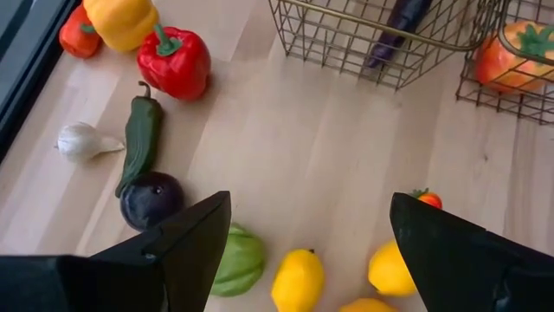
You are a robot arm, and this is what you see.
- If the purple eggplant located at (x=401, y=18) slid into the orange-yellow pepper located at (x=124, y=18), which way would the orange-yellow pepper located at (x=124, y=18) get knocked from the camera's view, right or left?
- Left
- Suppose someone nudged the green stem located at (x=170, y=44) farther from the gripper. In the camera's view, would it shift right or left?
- Left
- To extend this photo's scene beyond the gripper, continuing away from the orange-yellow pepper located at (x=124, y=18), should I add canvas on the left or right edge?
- Right
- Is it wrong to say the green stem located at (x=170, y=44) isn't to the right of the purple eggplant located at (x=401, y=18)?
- No
